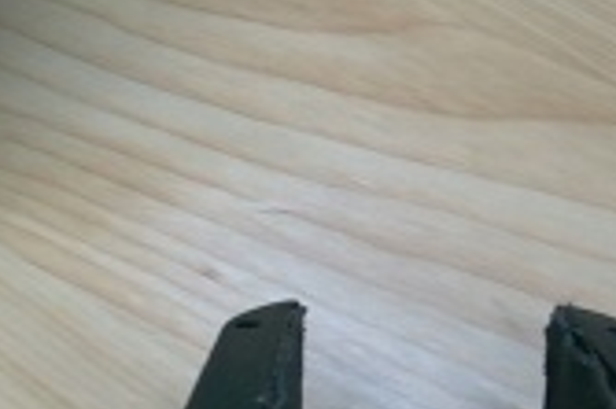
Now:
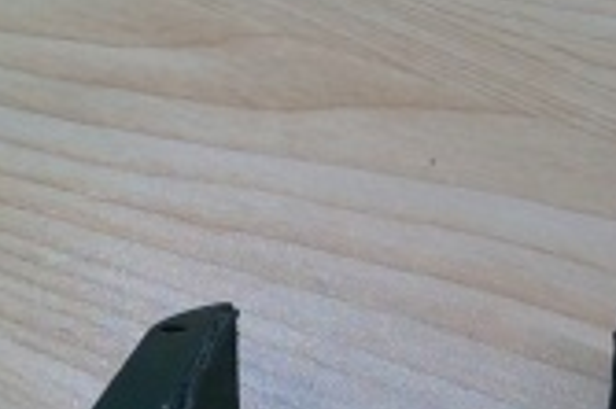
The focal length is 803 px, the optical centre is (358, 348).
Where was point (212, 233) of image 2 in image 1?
[397, 260]
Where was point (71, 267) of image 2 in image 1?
[253, 287]
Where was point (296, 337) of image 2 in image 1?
[489, 386]
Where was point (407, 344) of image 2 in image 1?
hidden
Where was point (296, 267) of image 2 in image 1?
[487, 306]
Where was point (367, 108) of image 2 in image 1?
[557, 121]
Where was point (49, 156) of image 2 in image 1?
[224, 157]
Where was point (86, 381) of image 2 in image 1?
out of view
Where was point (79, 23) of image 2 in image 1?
out of view
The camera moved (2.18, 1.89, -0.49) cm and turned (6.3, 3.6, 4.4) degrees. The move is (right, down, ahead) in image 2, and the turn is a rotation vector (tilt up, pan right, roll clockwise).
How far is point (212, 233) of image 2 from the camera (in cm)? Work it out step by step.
Same point in image 1: (397, 260)
Lens distortion: small
Corrected for the turn = (397, 260) rotated by (-6.3, -3.6, -4.4) degrees = (343, 348)
Disparity in x = 343 - 212 = 131 px
Pixels from centre = 343 - 358 = -15 px
Depth = (focal length * move right - pixels from centre * move ahead) / disparity = (803 * 2.18 - (-15) * (-0.49)) / 131 = (1750.54 - 7.35) / 131 = 1743.19 / 131 = 13.3 cm
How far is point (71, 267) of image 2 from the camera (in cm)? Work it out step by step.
Same point in image 1: (253, 287)
Lens distortion: small
Corrected for the turn = (253, 287) rotated by (-6.3, -3.6, -4.4) degrees = (200, 385)
Disparity in x = 200 - 71 = 129 px
Pixels from centre = 200 - 358 = -158 px
Depth = (focal length * move right - pixels from centre * move ahead) / disparity = (803 * 2.18 - (-158) * (-0.49)) / 129 = (1750.54 - 77.42) / 129 = 1673.12 / 129 = 13.0 cm
